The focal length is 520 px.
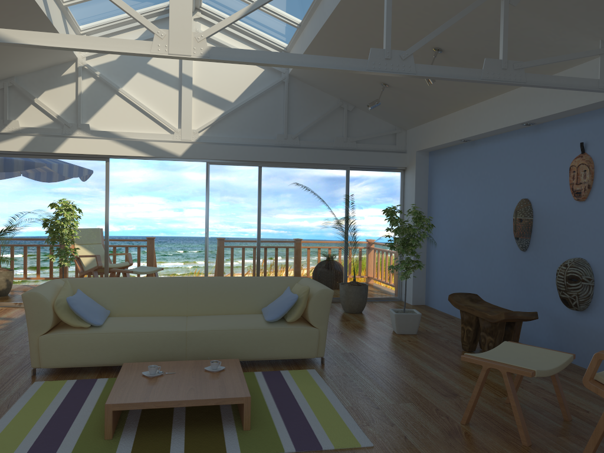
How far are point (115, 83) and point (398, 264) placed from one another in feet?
14.5

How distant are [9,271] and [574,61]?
6817 millimetres

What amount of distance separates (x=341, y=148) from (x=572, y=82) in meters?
4.00

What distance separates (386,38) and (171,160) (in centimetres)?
427

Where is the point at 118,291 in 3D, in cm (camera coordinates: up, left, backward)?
(-58, 164, -468)

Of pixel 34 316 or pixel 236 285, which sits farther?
pixel 236 285

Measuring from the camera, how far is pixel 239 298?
16.0 feet

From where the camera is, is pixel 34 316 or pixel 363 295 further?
pixel 363 295

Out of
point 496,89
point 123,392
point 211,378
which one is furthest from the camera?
point 496,89

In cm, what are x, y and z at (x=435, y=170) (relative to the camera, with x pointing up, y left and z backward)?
(78, -186, -729)

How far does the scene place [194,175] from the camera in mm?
13646

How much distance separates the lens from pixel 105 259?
23.0 feet

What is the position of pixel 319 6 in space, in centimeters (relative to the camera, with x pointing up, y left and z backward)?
(237, -19, -562)

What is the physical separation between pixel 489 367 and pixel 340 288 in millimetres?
3781

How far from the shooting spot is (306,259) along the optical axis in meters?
7.55

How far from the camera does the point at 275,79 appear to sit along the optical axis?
741 centimetres

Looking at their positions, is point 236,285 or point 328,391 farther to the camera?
point 236,285

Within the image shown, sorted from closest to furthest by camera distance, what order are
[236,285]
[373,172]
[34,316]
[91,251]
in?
[34,316]
[236,285]
[91,251]
[373,172]

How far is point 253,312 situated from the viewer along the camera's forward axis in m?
4.88

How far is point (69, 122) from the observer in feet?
22.5

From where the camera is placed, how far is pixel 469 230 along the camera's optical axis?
637 cm

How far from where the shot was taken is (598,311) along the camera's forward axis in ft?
14.2

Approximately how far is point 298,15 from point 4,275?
16.3 ft
